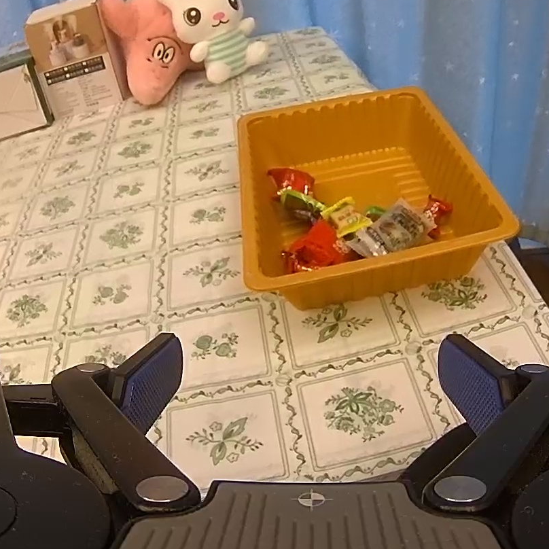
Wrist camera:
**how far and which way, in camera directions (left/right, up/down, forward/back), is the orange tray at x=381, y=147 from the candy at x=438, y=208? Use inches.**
1.5 inches to the left, then 2.9 inches up, then 4.8 inches forward

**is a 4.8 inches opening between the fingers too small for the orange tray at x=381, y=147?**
Yes

